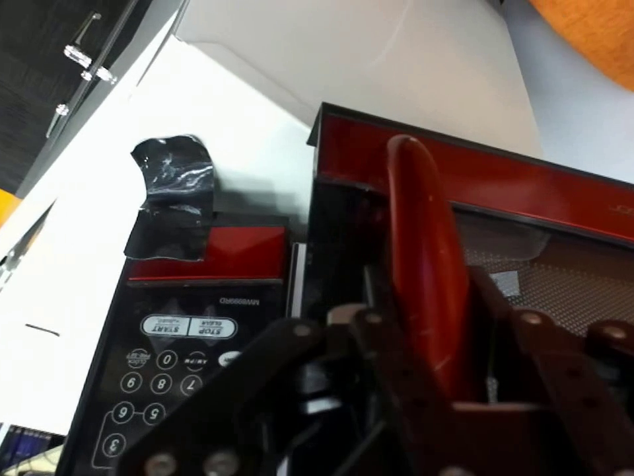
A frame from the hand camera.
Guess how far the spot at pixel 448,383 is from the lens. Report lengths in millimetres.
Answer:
134
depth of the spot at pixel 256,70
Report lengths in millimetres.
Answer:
277
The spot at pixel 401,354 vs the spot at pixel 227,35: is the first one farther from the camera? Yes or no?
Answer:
No
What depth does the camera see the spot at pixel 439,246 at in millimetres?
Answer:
151
